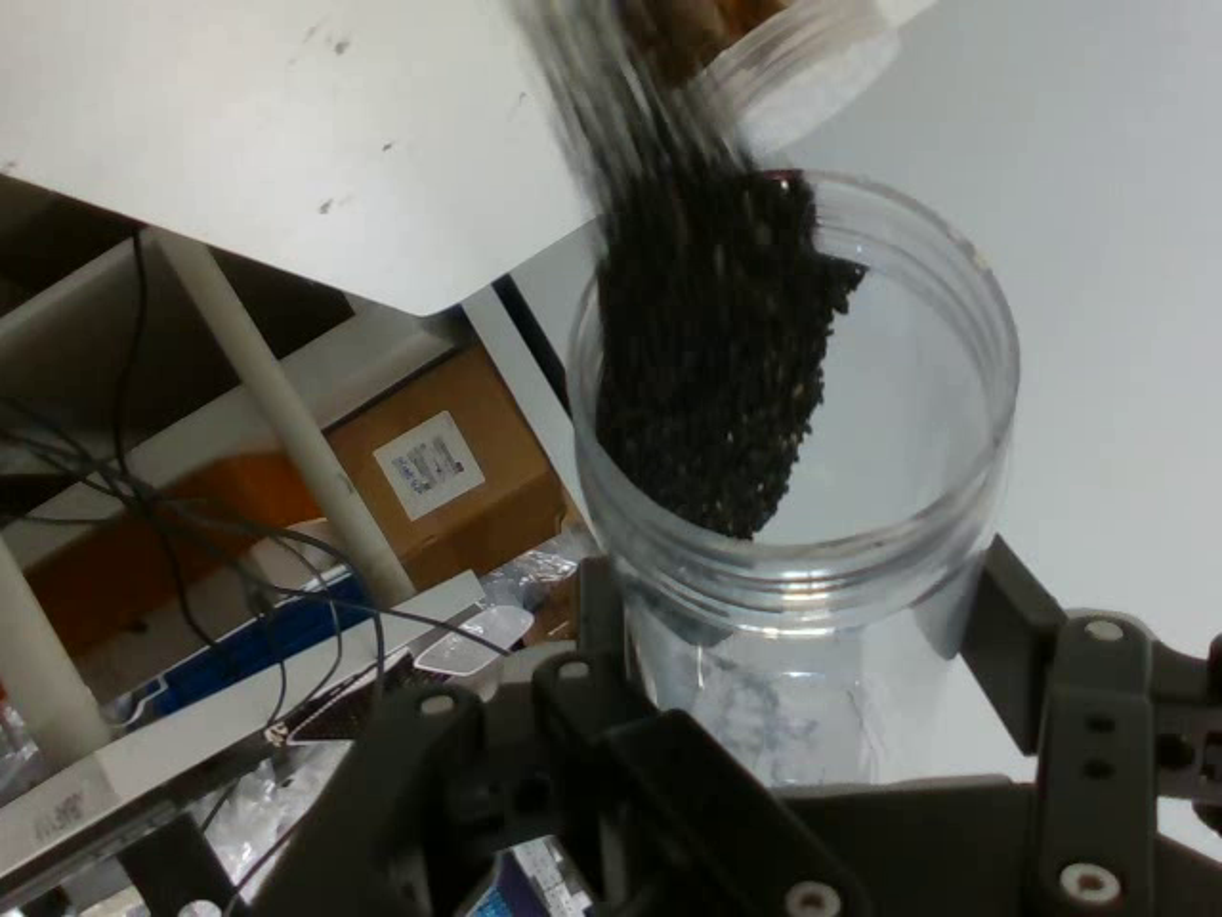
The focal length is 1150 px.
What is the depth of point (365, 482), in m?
1.374
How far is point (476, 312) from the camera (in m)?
1.154
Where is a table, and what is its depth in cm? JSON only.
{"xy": [249, 155], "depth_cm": 44.7}
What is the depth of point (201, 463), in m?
1.224
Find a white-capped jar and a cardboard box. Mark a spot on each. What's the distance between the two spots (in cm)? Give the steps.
White-capped jar: pixel (793, 48), depth ≈ 30.4 cm
Cardboard box: pixel (440, 469), depth ≈ 135.6 cm
Offset in the image plane ≈ 27.8 cm
Depth offset = 135.6 − 30.4 = 105.2 cm
Distance = √(offset in the image plane² + depth offset²) = √(27.8² + 105.2²) = 108.8 cm
